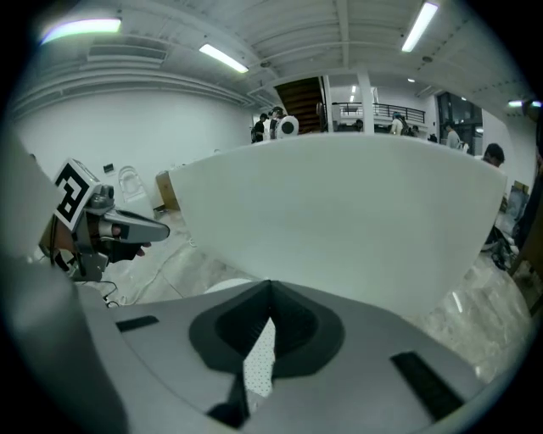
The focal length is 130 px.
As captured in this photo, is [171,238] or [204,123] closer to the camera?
[171,238]

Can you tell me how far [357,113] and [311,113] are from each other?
17.660 ft

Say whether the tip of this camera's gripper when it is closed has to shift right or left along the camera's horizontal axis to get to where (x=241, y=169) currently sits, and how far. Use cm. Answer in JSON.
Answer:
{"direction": "left", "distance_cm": 9.1}

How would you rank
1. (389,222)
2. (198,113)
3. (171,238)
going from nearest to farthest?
1. (389,222)
2. (171,238)
3. (198,113)

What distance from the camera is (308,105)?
10.823 ft

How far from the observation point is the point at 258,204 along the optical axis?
1.281 feet

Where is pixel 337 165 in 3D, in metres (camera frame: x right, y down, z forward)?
(0.130, -0.106, 0.237)

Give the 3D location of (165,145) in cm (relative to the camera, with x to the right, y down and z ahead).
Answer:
(-220.8, -146.6, 194.2)

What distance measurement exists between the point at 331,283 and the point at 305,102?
4.792 metres

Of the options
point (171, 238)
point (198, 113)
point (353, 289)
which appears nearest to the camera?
point (353, 289)

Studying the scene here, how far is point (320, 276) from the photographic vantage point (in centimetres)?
39.1

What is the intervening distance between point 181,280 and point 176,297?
4.47 inches

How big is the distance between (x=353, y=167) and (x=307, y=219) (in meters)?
0.166

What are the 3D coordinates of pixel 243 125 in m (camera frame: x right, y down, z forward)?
(-1.023, -3.144, 3.752)

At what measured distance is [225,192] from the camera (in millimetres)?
443

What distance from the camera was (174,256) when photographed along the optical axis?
0.846 meters

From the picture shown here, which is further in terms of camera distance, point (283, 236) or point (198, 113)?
point (198, 113)

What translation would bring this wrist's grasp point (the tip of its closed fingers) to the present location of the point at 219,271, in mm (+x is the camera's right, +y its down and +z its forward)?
(-321, 276, 592)

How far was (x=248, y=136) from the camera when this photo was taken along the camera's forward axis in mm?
4072

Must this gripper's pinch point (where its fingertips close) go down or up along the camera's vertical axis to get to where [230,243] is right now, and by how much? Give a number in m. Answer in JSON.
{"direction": "down", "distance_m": 0.074}

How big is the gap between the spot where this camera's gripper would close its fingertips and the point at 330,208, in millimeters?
237

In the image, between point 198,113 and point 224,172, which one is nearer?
point 224,172

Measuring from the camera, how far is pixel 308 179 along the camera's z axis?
281mm

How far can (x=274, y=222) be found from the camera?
0.389m

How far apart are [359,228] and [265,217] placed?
0.868 feet

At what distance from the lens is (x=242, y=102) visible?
329.5 centimetres

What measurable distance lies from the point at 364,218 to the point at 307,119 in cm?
504.5
